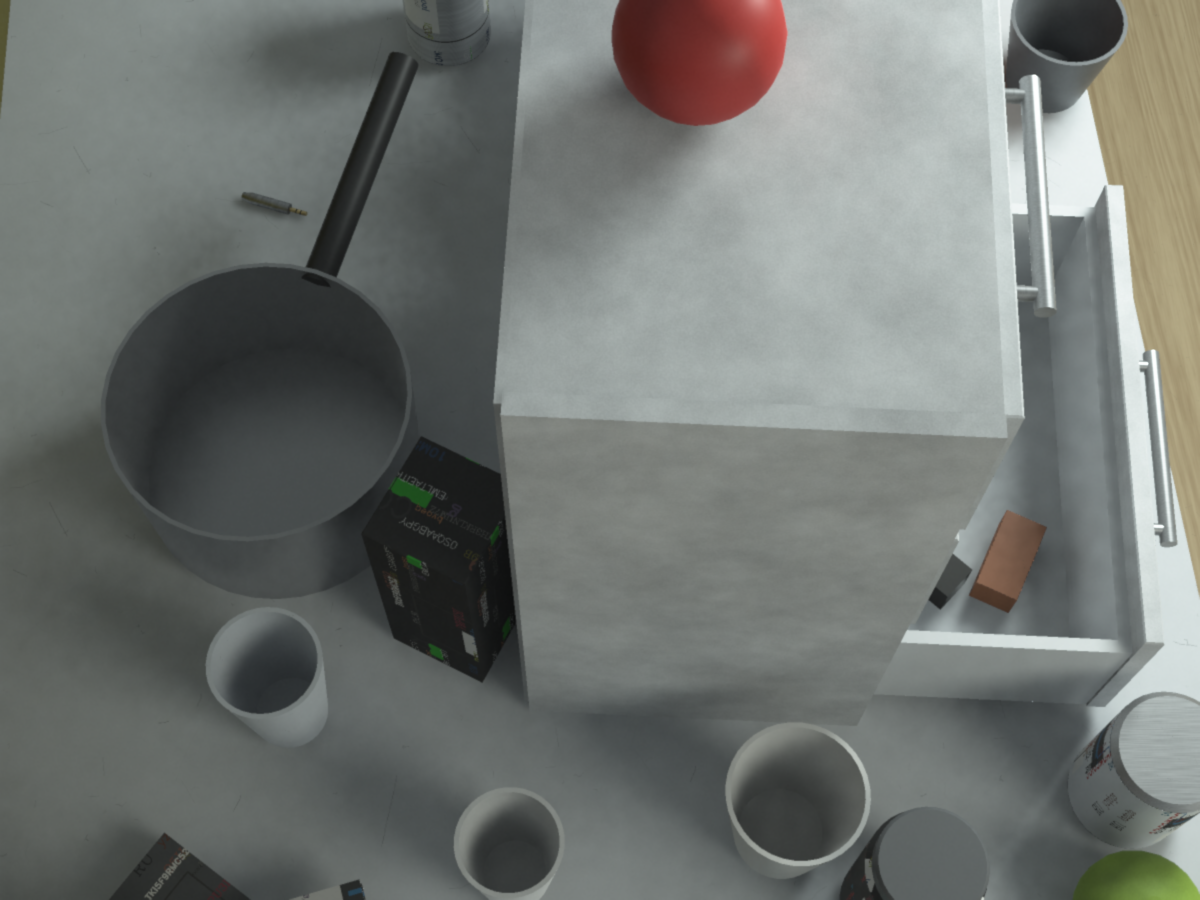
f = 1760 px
depth of the plug at (271, 203) relative to the can at (1140, 772), how much more
Give it in millimetres. -> 278 millimetres
Could you estimate how far the point at (19, 104) is from the camera, in millimetres? -> 1363 millimetres
Measure how far the plug at (271, 203) and the cup at (270, 675) are from each other. Give it in millimetres. -> 372 millimetres
How far does the cup at (270, 675) lie from the point of view of this shot, in millimetres? -> 1157 millimetres
Estimate the distance that separates the point at (19, 104) and the can at (1140, 772). Give it in millimetres. -> 954 millimetres
Depth estimate for the point at (126, 432), please. Give it in millimetres. -> 1177 millimetres
